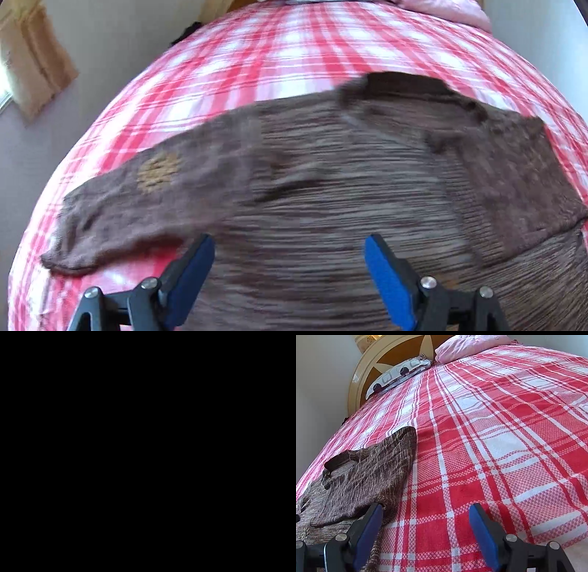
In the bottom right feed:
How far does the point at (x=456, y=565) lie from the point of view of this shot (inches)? Approximately 3.6 in.
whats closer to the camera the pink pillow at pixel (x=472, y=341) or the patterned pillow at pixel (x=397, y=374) The pink pillow.
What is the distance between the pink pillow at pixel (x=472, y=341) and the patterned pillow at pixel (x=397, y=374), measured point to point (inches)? Approximately 26.1 in.
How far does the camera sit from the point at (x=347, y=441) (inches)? Approximately 24.7 in.
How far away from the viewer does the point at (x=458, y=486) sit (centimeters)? Approximately 15.4 cm.
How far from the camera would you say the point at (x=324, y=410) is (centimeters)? Approximately 167.8 cm.
